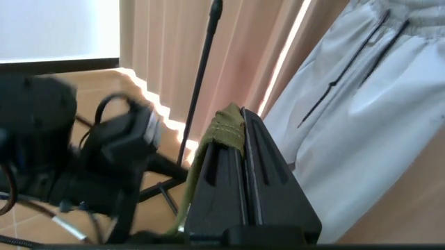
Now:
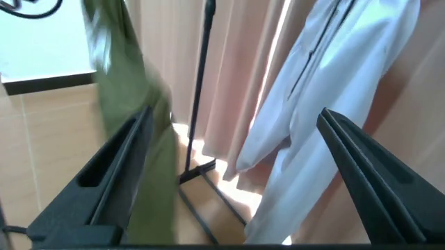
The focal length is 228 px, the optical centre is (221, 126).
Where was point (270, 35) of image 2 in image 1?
[280, 47]
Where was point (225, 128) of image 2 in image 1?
hidden
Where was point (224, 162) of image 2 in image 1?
hidden
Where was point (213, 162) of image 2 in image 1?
hidden
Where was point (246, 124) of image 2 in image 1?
hidden
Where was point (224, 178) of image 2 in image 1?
hidden
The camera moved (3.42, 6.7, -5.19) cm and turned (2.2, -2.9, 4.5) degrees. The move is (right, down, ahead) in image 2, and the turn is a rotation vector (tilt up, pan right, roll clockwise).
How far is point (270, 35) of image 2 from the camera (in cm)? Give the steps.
Match in image 1: (280, 47)
Lens distortion: small
Without the rotation = (280, 47) rotated by (-2.2, 2.9, -4.5) degrees = (286, 51)
Disparity in x = 286 - 270 = 16 px
Pixels from centre = 286 - 221 = 65 px
Depth = (focal length · move right - pixels from centre · move ahead) / disparity = (228 · 3.42 - 65 · (-5.19)) / 16 = (779.76 - (-337.35)) / 16 = 1117.11 / 16 = 69.8 cm
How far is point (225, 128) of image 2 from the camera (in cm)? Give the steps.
Match in image 1: hidden, so can't triangulate
Depth ≈ 98.2 cm
